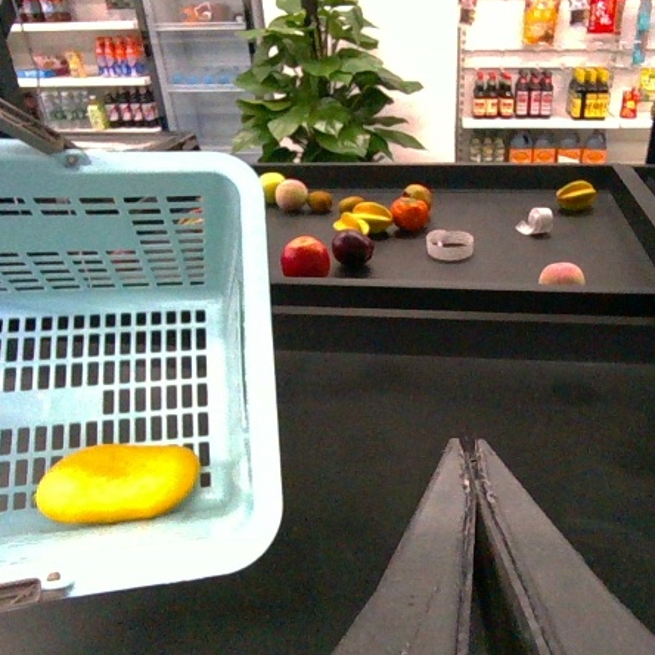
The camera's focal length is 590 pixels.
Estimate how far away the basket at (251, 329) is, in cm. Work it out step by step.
Real span ≈ 27.9 cm
Edge pixels: (107, 154), (107, 590)
Span in pixels = 590 − 154 = 436 px
Depth = focal length × real span ÷ span in pixels = 590 × 27.9 ÷ 436 = 37.8 cm
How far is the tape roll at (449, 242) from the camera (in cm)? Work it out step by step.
Real span ≈ 9.5 cm
Edge pixels: (427, 247), (472, 247)
Span in pixels = 472 − 427 = 45 px
Depth = focal length × real span ÷ span in pixels = 590 × 9.5 ÷ 45 = 124.6 cm
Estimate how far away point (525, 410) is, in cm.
78.2
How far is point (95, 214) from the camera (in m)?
0.44
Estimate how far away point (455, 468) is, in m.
0.09
